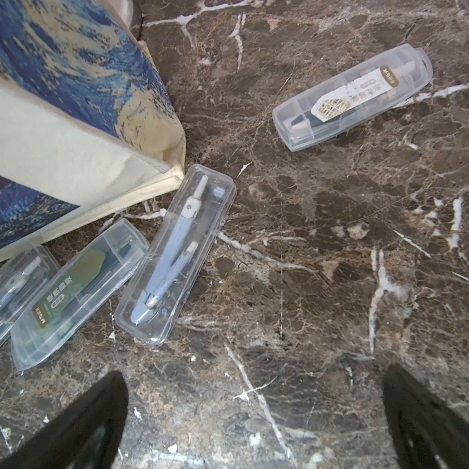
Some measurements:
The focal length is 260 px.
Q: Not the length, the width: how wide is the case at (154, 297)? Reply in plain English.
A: 5 centimeters or so.
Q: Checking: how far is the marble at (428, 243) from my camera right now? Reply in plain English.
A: Around 20 centimeters.
